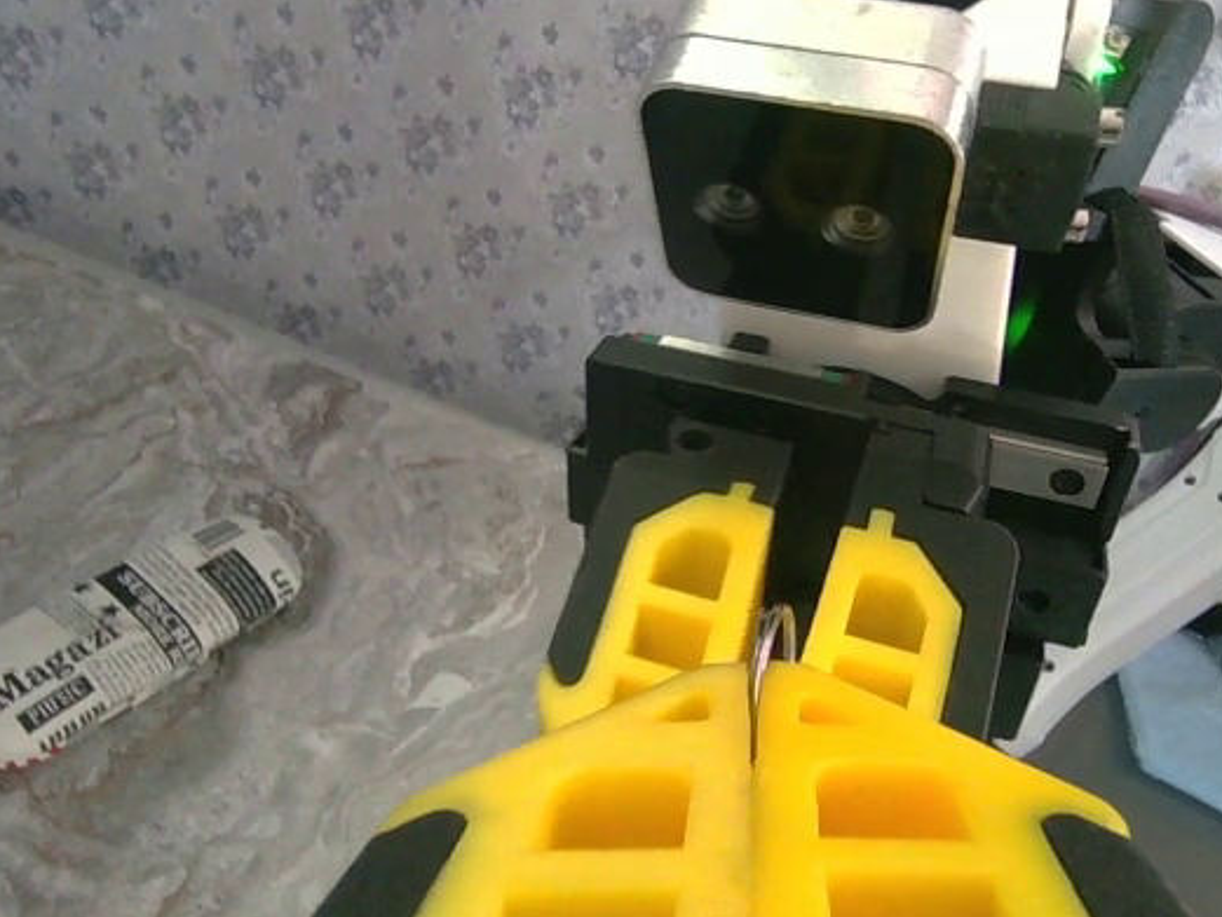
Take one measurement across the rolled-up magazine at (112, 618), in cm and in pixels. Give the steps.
Actual size ≈ 6.1 cm
Edges: (90, 578), (155, 692)
Apparent size = √((155 − 90)² + (692 − 578)²) = 131 px
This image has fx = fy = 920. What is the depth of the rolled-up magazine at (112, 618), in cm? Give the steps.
Distance = focal length × actual size ÷ apparent size = 920 × 6.1 ÷ 131 = 42.8 cm
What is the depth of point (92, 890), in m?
0.37
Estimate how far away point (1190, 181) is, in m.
0.66
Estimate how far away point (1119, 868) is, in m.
0.06
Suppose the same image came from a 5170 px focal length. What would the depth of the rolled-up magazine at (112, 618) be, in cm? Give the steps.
Distance = focal length × actual size ÷ apparent size = 5170 × 6.1 ÷ 131 = 240.7 cm
